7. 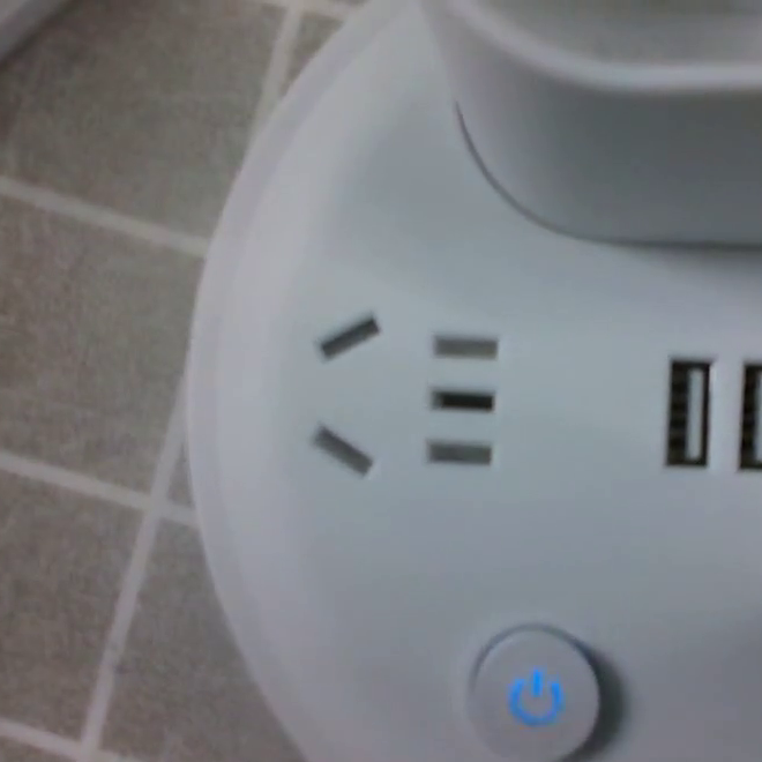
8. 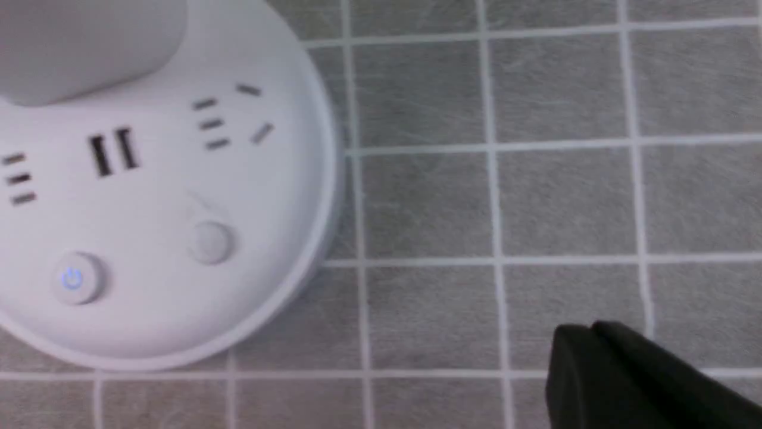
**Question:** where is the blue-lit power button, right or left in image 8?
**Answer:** left

